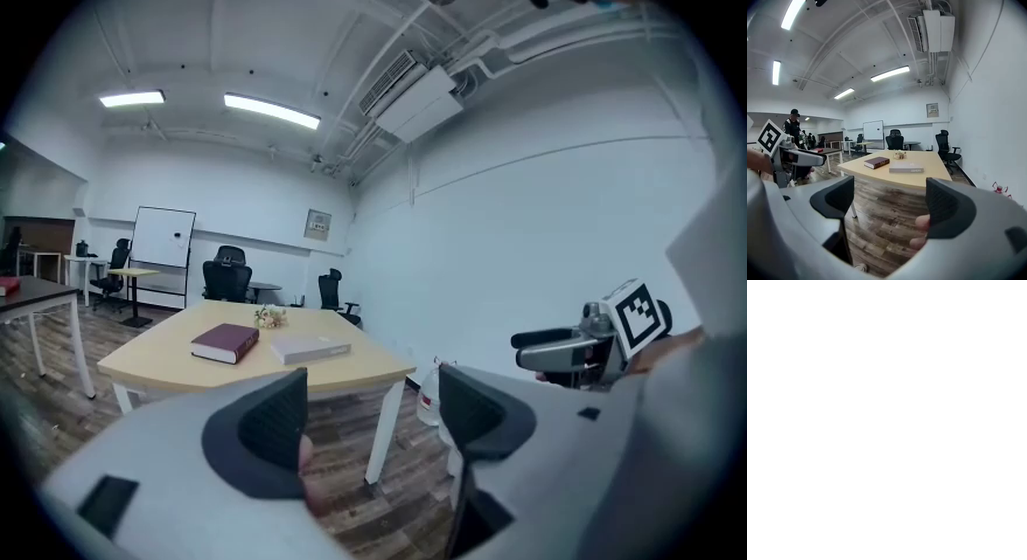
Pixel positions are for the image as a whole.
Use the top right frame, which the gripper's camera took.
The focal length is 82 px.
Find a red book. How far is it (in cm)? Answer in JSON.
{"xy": [876, 162], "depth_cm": 73.8}
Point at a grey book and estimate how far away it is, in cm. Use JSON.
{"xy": [906, 169], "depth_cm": 60.4}
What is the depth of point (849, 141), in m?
4.285
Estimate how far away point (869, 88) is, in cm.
349.3
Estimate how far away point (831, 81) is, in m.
2.687
